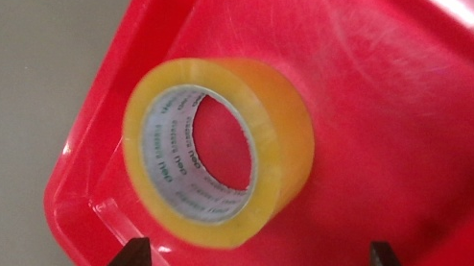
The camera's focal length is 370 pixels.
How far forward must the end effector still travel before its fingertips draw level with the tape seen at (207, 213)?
7.2cm

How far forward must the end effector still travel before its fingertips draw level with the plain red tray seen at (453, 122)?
4.4cm

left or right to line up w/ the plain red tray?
right

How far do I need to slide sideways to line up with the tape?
4.0cm left

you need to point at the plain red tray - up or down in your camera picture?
up

